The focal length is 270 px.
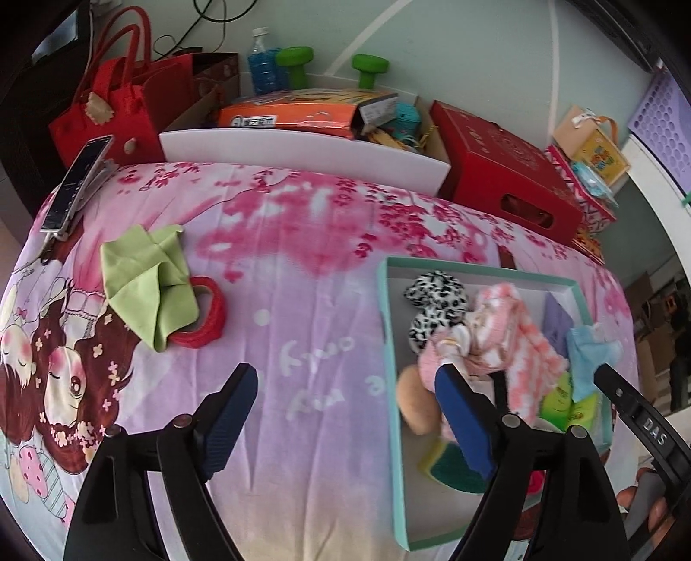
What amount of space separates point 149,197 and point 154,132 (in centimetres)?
11.8

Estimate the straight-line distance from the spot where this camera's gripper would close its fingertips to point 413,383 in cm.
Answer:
6.0

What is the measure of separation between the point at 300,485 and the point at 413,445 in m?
0.09

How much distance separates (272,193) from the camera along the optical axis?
0.867 ft

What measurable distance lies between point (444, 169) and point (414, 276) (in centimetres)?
17.3

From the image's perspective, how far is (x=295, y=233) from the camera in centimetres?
24.5

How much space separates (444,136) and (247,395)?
0.50m

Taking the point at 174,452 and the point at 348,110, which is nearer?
the point at 174,452

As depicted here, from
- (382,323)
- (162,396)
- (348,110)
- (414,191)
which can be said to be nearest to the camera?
(162,396)

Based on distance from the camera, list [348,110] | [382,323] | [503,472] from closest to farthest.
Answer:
[503,472], [382,323], [348,110]

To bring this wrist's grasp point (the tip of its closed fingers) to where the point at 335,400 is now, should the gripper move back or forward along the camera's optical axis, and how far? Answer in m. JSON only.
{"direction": "forward", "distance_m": 0.053}

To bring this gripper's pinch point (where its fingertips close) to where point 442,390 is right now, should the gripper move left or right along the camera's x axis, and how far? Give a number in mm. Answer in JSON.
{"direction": "right", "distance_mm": 40}

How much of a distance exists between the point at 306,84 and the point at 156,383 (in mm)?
564

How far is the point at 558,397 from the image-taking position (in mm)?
180

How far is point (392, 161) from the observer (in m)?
0.30

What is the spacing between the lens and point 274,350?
7.63 inches

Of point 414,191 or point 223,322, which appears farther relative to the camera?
point 414,191

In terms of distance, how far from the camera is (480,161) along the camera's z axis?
1.083 ft

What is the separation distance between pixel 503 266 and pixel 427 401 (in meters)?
0.21

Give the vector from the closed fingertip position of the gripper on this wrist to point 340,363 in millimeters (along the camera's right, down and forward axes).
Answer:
(-3, 16, 68)

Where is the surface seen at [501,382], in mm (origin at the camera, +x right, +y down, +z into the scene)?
(107, 58, 151)

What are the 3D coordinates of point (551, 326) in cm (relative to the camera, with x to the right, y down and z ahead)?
(22.7, 3.2, 22.5)

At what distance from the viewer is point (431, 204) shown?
0.995 feet

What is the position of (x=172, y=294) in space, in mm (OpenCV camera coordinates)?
(-135, -2, 179)

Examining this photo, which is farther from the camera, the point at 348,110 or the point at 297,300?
the point at 348,110

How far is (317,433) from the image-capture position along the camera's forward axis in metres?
0.17

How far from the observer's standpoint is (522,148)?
421 millimetres
